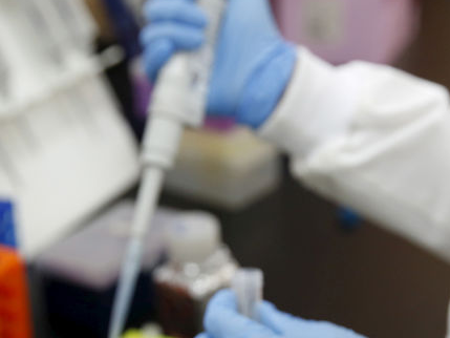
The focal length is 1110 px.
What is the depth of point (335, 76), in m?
0.85
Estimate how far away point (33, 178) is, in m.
1.03
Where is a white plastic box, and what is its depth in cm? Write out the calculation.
Location: (223, 168)
Edge pixels: (167, 172), (280, 167)
Apparent span = sqrt((280 - 167)^2 + (172 - 167)^2) = 113 px
Real span: about 11.1 cm
Distance from the camera = focal length * real span / apparent span = 1110 * 11.1 / 113 = 109.0 cm
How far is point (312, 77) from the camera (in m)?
0.85
